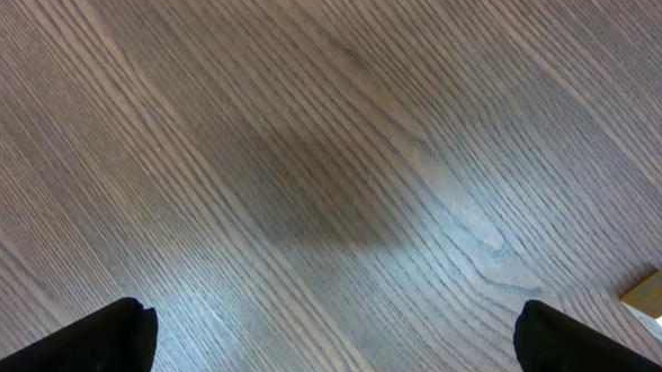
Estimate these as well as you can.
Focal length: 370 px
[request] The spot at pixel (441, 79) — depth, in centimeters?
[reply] 24 cm
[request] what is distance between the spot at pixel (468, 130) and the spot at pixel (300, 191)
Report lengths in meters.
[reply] 0.12 m
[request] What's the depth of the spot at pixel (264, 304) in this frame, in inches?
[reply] 10 in
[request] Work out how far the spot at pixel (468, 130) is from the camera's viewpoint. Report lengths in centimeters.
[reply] 24 cm
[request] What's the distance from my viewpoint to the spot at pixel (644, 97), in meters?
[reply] 0.23 m
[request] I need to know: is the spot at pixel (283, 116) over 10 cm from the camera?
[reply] yes
